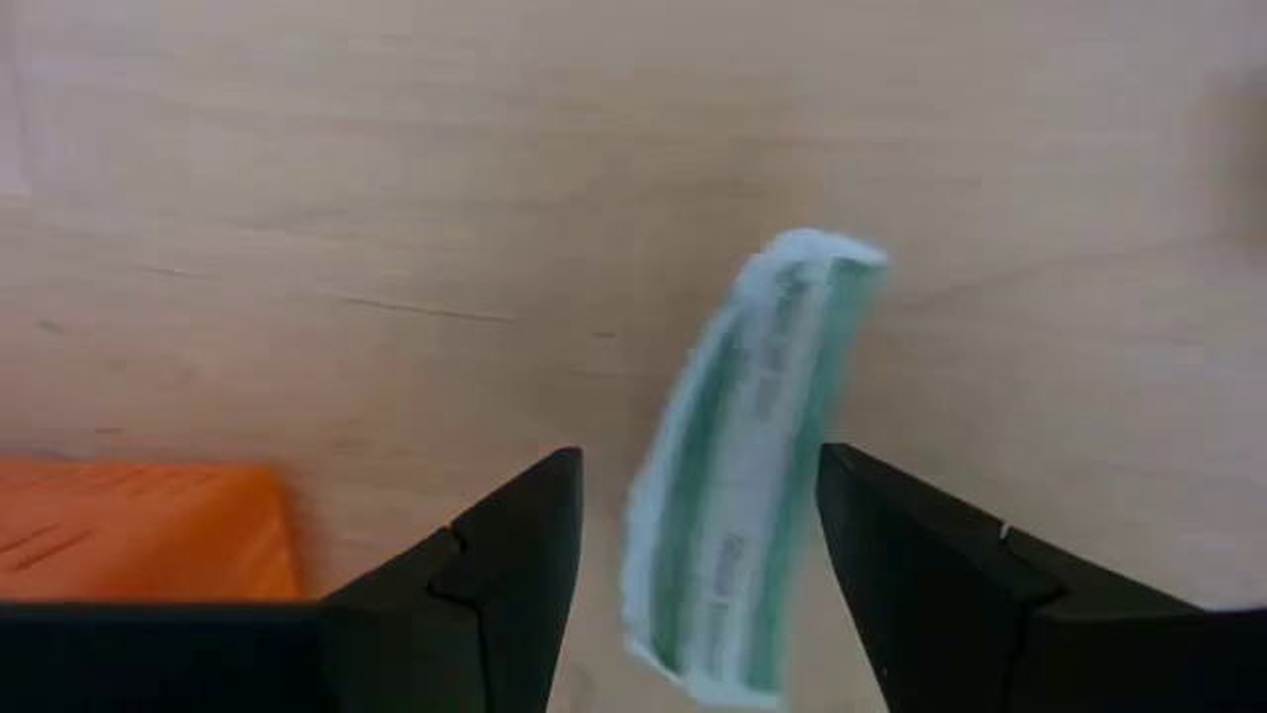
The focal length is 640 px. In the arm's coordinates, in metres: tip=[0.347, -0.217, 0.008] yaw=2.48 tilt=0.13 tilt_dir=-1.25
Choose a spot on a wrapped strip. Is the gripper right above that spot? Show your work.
Wrapped strip: pixel (743, 456)
Spot straight below the gripper: (698, 450)
Gap right in the image ≈ 0.008 m
Gap up in the image ≈ -0.001 m
Image right, in the arm's axes = (cos(yaw), sin(yaw)) = (cos(2.48), sin(2.48)) = (-0.789, 0.614)
Image up, in the arm's axes = (-sin(yaw), cos(yaw)) = (-0.614, -0.789)
Move = gap right * image right + gap up * image up = 0.008 * (-0.789, 0.614) + (-0.001) * (-0.614, -0.789) = (-0.006, 0.006) m
Goal = tip + move = (0.347, -0.217) + (-0.006, 0.006) = (0.341, -0.211) m
Length of the move = sqrt((-0.006)^2 + 0.006^2) = 0.008 m
Lined up (within 0.02 m)? 0.008 < 0.02, so yes
